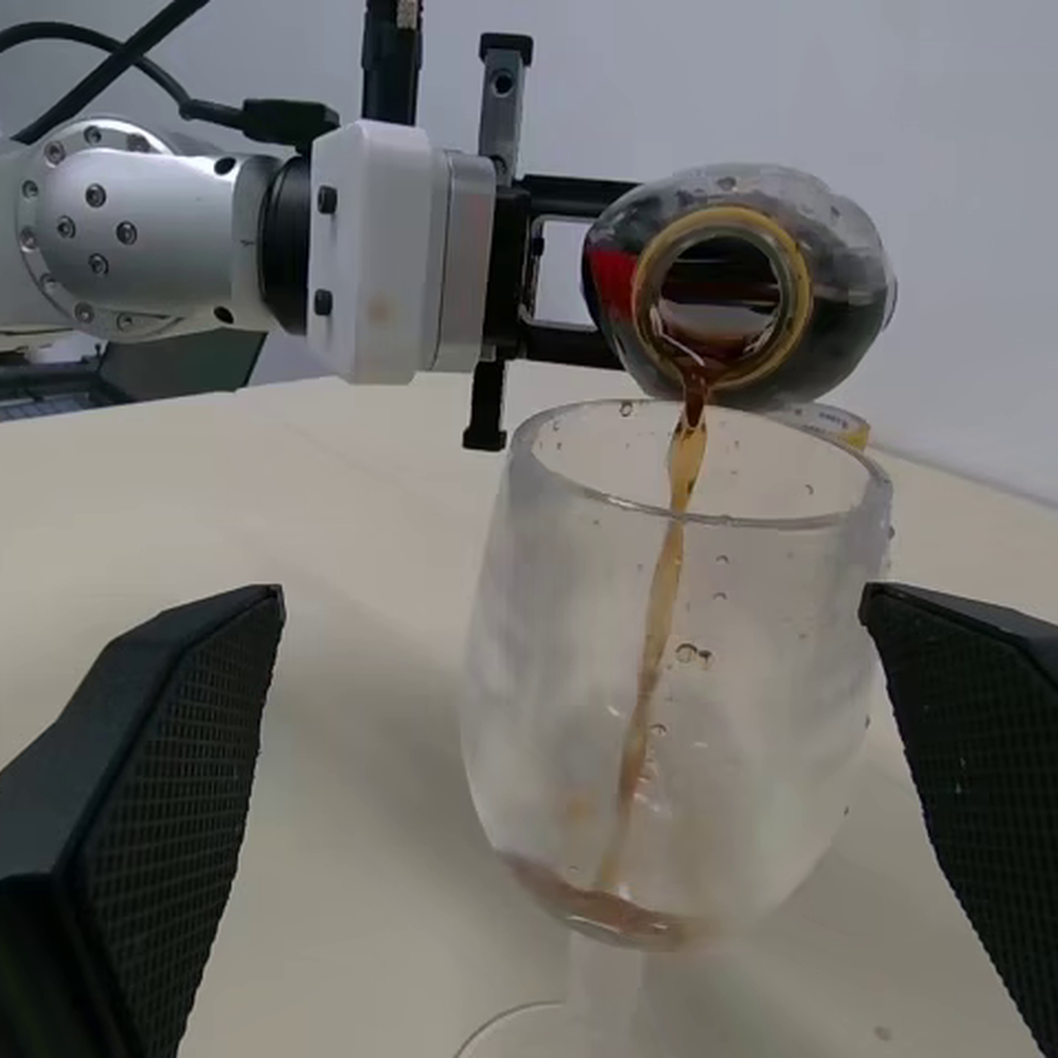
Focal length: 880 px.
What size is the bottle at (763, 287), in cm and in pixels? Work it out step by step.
Physical size ~ 5.9 cm
Opposite edges: (585, 287), (895, 287)
Size in the image = 895 - 585 = 310 px
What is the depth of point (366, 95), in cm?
21.9
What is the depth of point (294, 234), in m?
0.212
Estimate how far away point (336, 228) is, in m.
0.178
